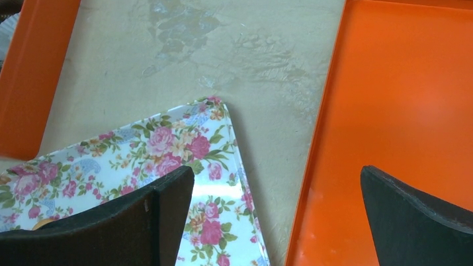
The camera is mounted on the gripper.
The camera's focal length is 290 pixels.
[request] If you covered the half of the photo that does show the orange tray at (29,77), which half would stay visible, right or left?
[reply] Right.
[request] The floral tray at (91,172) would fall on which page of a book spread, right or left, if the image is printed mirrored?
[reply] Right.
